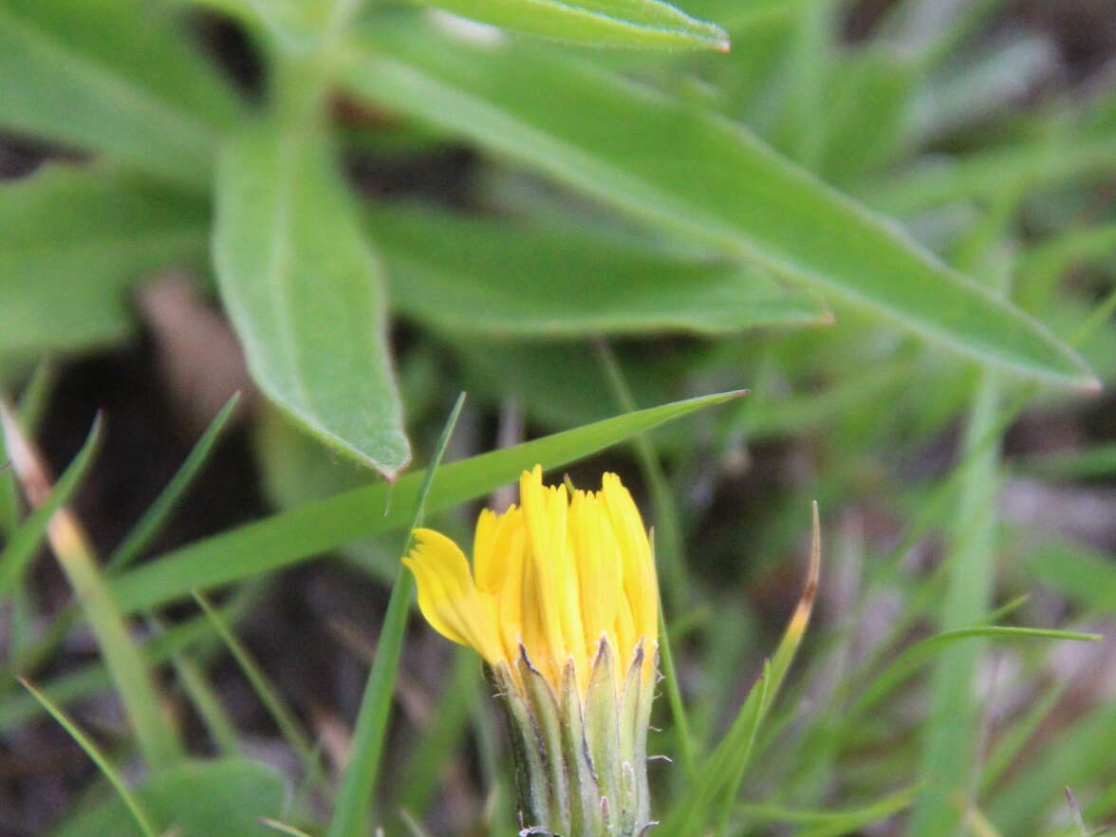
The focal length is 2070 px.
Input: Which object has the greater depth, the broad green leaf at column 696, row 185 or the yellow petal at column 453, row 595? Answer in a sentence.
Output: Ranking the broad green leaf at column 696, row 185 and the yellow petal at column 453, row 595 by depth, the farther comes out as the broad green leaf.
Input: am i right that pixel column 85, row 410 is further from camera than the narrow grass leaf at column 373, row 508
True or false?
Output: True.
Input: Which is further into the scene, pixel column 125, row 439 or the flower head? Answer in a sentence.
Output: Looking at pixel column 125, row 439 and the flower head, the one further back is pixel column 125, row 439.
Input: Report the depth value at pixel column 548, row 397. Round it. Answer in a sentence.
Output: As far as I can tell, pixel column 548, row 397 is 17 centimeters from the camera.
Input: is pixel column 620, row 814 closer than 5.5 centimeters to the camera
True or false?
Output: False.
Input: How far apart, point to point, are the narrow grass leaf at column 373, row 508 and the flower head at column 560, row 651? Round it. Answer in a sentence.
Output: As the crow flies, the narrow grass leaf at column 373, row 508 to the flower head at column 560, row 651 is 2 centimeters.
